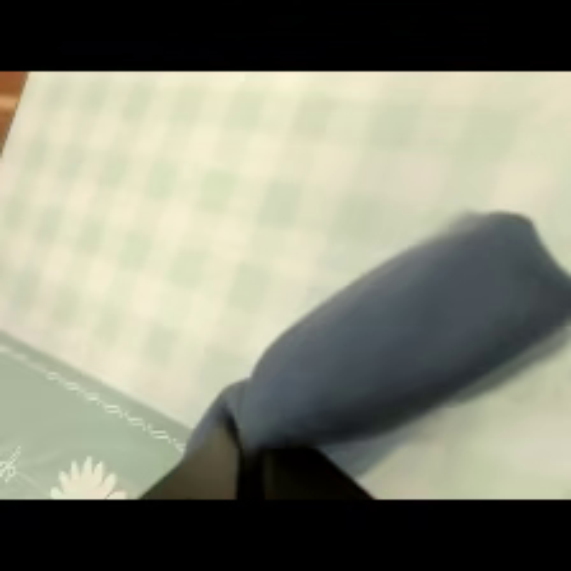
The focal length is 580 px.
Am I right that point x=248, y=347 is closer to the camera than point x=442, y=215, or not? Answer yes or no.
no
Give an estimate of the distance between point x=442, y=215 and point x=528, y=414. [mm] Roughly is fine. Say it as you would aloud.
one hundred fifty-seven millimetres
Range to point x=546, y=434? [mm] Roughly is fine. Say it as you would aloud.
three hundred ninety millimetres
